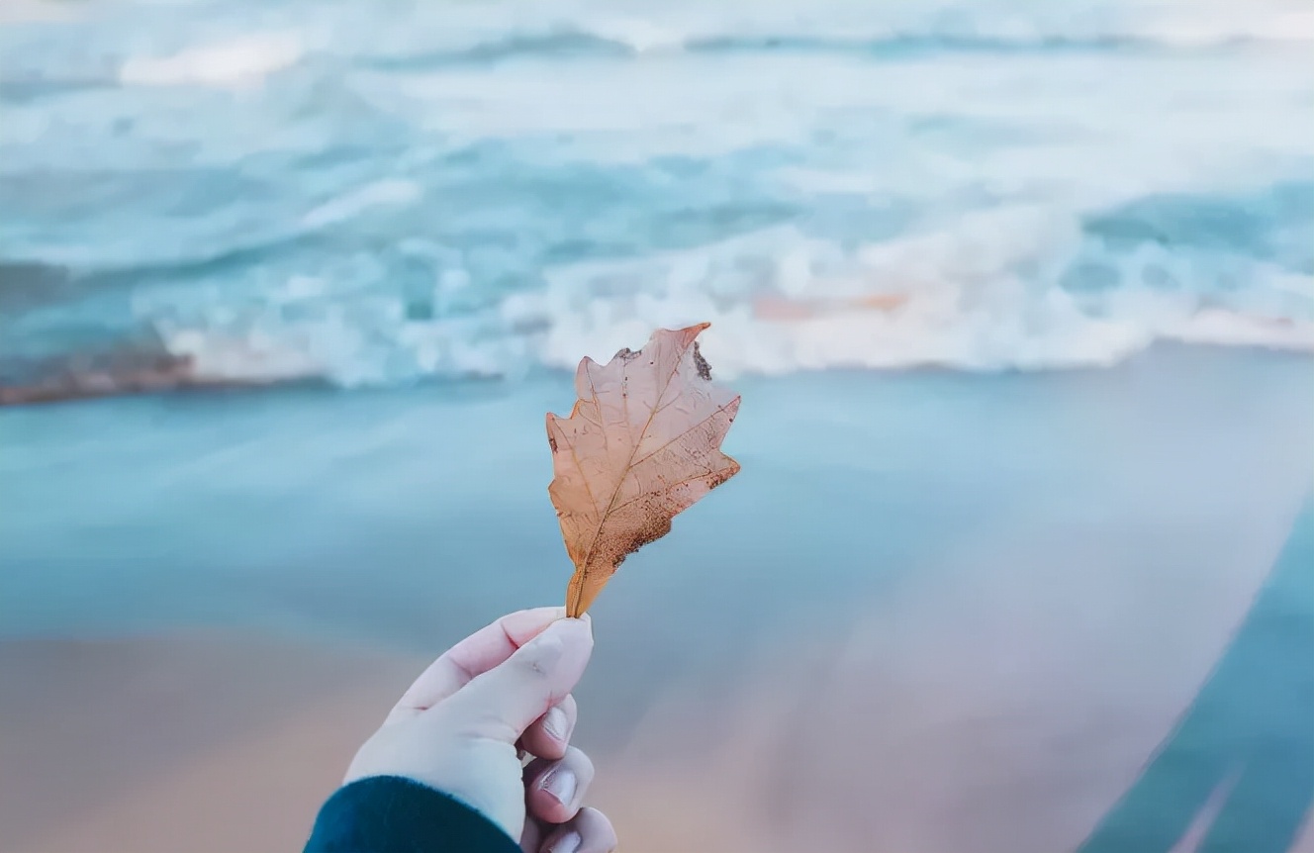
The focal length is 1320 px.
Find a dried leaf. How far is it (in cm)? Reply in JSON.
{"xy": [635, 452], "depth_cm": 56.4}
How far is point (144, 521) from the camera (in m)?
0.824
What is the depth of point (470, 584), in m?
0.821
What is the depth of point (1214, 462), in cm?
84.6
